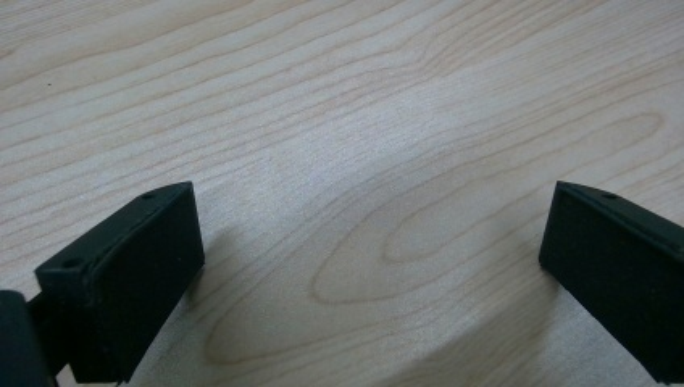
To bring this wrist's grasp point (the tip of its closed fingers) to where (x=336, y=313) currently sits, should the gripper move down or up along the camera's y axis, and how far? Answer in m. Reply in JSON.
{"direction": "down", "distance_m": 0.024}

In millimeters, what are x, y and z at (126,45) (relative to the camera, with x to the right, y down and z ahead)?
(-79, -55, 128)

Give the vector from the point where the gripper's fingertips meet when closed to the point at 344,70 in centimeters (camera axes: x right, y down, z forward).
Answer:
(-0.9, -5.1, 1.1)

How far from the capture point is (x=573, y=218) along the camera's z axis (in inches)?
2.98

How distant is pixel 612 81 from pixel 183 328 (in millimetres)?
159

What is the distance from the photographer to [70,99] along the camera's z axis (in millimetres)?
118

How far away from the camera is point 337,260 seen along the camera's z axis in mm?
97

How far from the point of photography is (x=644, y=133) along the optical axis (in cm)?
11.5

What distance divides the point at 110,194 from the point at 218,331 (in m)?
0.054

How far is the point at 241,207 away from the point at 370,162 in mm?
41

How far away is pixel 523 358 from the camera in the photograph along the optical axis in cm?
8.8

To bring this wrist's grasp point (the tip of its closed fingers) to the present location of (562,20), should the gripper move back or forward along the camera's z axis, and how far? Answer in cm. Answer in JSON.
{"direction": "forward", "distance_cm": 2.2}

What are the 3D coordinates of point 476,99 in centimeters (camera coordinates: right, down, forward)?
(4.6, -3.2, 12.0)

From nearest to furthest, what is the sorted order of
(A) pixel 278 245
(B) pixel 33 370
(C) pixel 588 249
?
(B) pixel 33 370 < (C) pixel 588 249 < (A) pixel 278 245

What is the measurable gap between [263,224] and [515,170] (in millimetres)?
79

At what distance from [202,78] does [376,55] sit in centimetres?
6.2

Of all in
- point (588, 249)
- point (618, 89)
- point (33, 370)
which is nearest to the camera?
point (33, 370)

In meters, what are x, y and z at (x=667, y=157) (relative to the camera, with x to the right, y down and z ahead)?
(0.104, -0.012, 0.111)

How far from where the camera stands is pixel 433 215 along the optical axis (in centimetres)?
10.3

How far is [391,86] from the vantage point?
12.1 centimetres

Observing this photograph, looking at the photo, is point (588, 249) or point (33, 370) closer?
point (33, 370)

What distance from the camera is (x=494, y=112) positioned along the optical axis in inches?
4.62

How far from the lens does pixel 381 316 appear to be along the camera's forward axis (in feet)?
0.299

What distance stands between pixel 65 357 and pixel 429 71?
0.123m

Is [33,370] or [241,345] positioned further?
[241,345]

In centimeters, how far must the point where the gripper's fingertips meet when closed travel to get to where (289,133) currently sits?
3.8

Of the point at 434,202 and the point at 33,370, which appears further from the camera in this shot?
the point at 434,202
